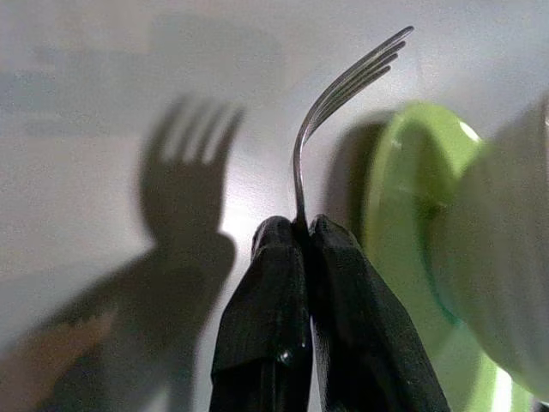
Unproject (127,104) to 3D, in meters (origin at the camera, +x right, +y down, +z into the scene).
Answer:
(-0.042, -0.029, 0.098)

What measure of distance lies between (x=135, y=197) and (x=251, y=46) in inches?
2.86

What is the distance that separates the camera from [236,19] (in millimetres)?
126

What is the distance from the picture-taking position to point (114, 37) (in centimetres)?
9.7

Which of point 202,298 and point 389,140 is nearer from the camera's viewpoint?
point 202,298

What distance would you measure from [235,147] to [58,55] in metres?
0.055

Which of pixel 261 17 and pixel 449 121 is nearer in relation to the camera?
pixel 261 17

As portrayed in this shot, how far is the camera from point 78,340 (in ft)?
0.275

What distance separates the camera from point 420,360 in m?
0.060

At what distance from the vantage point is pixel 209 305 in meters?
0.106

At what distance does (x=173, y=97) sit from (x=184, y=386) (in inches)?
3.34

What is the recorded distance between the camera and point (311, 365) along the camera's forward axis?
0.063 metres

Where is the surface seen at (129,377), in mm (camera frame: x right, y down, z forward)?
(-38, 44, 90)

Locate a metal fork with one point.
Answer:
[334, 102]

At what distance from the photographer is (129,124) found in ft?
0.319

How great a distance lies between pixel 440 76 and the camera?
0.767 feet

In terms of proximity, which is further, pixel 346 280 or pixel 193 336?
pixel 193 336

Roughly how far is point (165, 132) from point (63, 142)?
27mm
